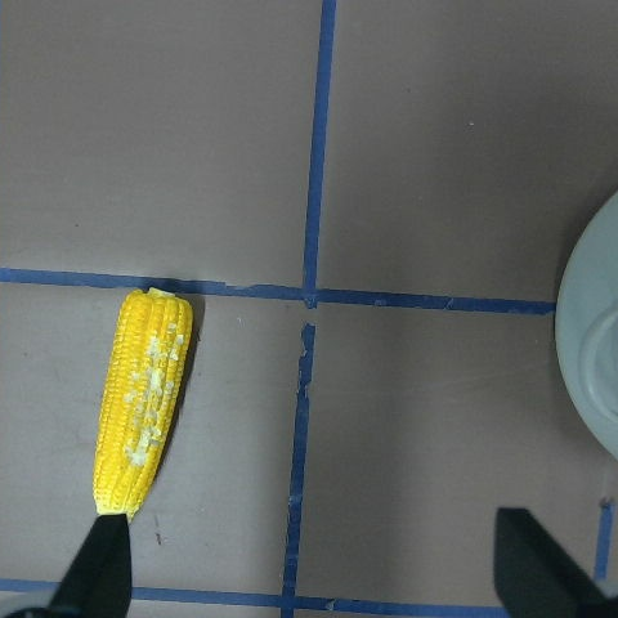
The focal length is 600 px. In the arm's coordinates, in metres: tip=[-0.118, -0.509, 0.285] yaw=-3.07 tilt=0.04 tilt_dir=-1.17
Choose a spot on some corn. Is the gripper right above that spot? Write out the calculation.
Corn: at (147, 361)
Spot straight below the gripper: (283, 362)
Error right in the picture: about -0.092 m
Error up in the picture: about 0.010 m
Picture right, in the arm's axes = (cos(yaw), sin(yaw)) = (cos(-3.07), sin(-3.07)) = (-0.997, -0.072)
Picture up, in the arm's axes = (-sin(yaw), cos(yaw)) = (0.072, -0.997)
Move = error right * picture right + error up * picture up = -0.092 * (-0.997, -0.072) + 0.010 * (0.072, -0.997) = (0.092, -0.003) m
Goal = tip + move = (-0.118, -0.509) + (0.092, -0.003) = (-0.026, -0.512) m
Length of the move = sqrt(0.092^2 + (-0.003)^2) = 0.092 m
Lined up (within 0.02 m)? 0.092 >= 0.02, so no
